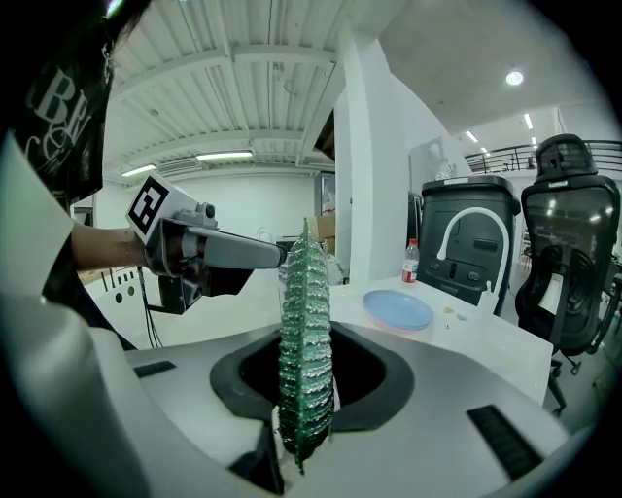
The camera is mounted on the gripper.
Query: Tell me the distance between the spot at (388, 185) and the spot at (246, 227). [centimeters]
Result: Somewhere around 393 cm.
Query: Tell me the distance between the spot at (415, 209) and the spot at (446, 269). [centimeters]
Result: Somewhere around 64 cm.
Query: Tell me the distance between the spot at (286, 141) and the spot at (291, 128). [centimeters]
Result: Somewhere around 42 cm.
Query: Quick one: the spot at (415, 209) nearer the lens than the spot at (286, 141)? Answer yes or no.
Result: yes
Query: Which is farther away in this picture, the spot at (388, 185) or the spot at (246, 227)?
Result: The spot at (246, 227) is the farther one.
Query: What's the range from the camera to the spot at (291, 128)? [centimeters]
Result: Around 237 cm.
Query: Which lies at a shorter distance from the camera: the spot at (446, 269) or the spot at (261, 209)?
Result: Looks like the spot at (446, 269).
